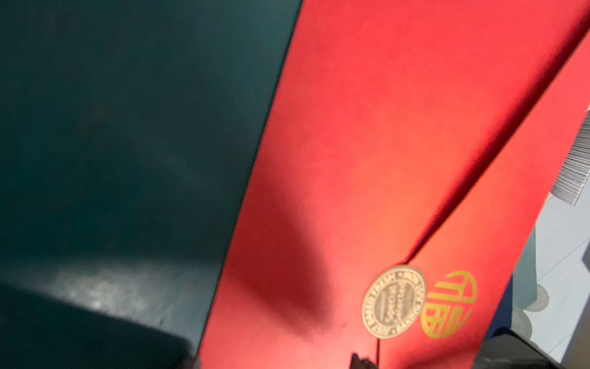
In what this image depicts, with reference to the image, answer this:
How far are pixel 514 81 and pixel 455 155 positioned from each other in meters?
0.03

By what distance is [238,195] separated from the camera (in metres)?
0.08

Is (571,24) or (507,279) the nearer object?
(571,24)

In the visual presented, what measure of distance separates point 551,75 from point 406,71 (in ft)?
0.18

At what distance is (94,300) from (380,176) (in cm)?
7.4

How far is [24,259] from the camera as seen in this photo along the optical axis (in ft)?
0.17

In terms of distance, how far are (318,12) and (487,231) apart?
91 mm

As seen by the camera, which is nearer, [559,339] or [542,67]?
[542,67]

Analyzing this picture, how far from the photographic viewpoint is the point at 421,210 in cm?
10.5

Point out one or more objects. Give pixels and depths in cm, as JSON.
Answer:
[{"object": "round gold sticker", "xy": [394, 300], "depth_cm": 10.9}]

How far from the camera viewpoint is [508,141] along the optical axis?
11.1 cm

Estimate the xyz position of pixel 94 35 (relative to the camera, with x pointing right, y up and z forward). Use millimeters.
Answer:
(-31, 21, 50)

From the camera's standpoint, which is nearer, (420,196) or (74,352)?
(74,352)

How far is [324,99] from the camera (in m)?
0.08

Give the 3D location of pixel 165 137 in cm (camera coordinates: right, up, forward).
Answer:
(-2.5, 0.8, 6.4)

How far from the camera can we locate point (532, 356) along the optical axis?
0.510 ft

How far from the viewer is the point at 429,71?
0.09 meters

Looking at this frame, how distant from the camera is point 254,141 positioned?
0.08 metres
